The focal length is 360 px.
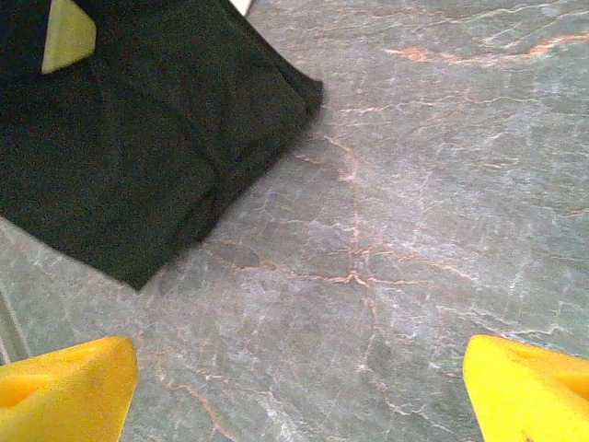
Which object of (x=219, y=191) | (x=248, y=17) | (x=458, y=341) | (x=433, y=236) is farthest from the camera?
(x=248, y=17)

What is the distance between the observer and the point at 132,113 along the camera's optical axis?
0.209 metres

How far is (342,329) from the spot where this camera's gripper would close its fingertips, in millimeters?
131

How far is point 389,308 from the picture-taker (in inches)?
8.25

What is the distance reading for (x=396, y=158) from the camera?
9.28 inches

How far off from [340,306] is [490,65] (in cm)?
18.0

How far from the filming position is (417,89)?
24.4 centimetres

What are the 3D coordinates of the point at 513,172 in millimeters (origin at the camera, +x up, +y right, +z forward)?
(26, 123, 204)

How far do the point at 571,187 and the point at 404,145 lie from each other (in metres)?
0.095

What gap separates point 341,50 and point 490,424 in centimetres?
26.8

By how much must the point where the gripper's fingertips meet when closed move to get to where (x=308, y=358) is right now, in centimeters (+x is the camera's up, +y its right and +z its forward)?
(-5.1, 0.6, 12.7)

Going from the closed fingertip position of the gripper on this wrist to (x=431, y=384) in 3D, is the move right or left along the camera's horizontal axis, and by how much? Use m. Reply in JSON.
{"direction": "right", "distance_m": 0.070}

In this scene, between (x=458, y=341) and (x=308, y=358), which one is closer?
(x=458, y=341)

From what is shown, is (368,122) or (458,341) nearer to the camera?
(458,341)

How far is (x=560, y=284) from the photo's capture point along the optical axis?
0.179 meters

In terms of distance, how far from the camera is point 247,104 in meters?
0.239

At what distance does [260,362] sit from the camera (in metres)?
0.232

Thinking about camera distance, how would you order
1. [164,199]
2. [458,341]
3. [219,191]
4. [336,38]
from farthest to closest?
[336,38] > [219,191] > [164,199] > [458,341]

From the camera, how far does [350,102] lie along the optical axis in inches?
10.37

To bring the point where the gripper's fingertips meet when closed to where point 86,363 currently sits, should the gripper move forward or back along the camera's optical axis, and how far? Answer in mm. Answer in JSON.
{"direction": "back", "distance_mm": 19}

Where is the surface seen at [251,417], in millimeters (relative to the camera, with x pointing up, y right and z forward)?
(-125, -29, 223)

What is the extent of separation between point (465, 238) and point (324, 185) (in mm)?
97

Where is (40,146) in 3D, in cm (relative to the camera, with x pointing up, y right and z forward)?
(3.7, -13.4, 18.5)

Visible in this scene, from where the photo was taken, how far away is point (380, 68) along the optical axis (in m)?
0.262

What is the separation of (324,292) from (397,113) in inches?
5.11

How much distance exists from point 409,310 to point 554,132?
0.130 meters
